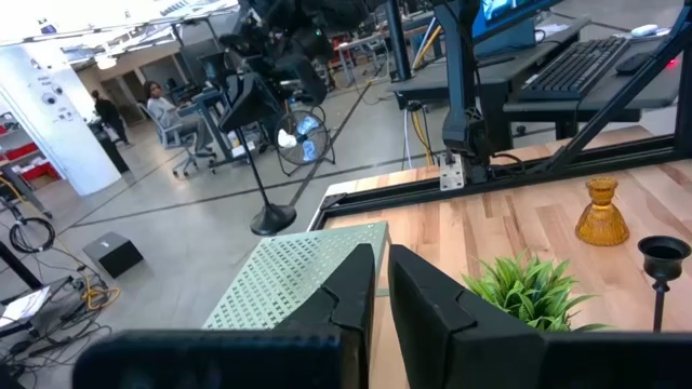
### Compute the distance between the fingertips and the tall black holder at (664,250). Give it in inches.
12.1 inches

